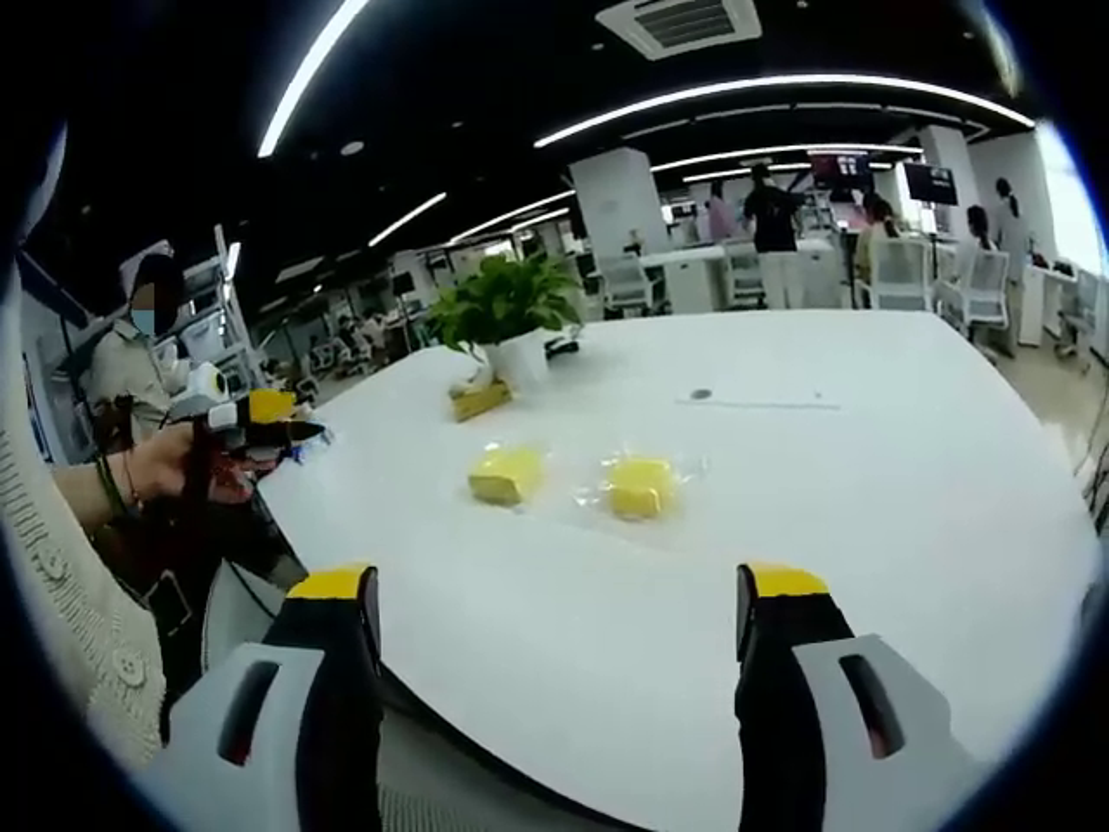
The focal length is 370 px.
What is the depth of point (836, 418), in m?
0.429
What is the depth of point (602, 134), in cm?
418.2
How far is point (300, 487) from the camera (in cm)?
72.3
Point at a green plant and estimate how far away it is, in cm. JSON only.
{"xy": [513, 299], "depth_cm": 79.7}
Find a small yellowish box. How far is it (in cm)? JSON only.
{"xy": [642, 484], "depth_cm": 39.7}
